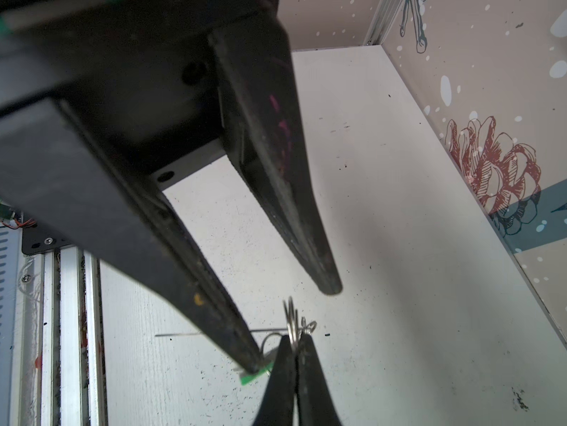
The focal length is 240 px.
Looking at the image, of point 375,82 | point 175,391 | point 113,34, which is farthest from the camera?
point 375,82

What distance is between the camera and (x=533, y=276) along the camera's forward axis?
0.456 m

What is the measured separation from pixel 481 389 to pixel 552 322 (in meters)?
0.216

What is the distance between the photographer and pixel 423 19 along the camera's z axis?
55.1 cm

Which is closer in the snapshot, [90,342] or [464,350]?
[90,342]

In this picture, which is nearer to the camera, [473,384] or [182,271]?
[182,271]

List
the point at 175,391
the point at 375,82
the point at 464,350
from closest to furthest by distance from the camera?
the point at 175,391 < the point at 464,350 < the point at 375,82

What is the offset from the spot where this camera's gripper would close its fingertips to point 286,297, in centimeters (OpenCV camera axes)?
(0.1, 7.6, 28.7)

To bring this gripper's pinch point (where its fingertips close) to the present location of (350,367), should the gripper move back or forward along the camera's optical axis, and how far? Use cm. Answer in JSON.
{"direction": "forward", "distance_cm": 26.0}

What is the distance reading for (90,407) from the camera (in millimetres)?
312

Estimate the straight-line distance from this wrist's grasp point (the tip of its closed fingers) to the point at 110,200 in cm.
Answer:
7.8

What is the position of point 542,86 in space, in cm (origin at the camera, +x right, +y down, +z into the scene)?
(44.9, -20.6, 38.4)

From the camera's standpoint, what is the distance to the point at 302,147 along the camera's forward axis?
0.235 feet

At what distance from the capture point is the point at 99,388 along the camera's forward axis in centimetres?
32.0

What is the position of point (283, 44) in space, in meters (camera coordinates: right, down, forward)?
(0.000, -0.045, 0.068)

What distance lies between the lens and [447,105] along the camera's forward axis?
1.786 feet

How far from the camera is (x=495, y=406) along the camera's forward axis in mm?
356

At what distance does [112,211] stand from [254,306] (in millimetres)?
343

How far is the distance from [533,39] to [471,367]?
0.528 metres

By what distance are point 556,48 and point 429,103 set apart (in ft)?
0.782

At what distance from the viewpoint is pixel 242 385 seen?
335mm

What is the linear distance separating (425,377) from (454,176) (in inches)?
15.08

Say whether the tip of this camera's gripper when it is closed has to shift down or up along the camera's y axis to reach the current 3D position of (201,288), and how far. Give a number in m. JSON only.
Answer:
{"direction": "up", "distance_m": 0.030}

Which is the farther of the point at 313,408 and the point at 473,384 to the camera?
the point at 473,384

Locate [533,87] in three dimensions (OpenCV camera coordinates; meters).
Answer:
(0.446, -0.210, 0.396)

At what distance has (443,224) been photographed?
463 mm

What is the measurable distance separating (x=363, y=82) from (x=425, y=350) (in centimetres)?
55.6
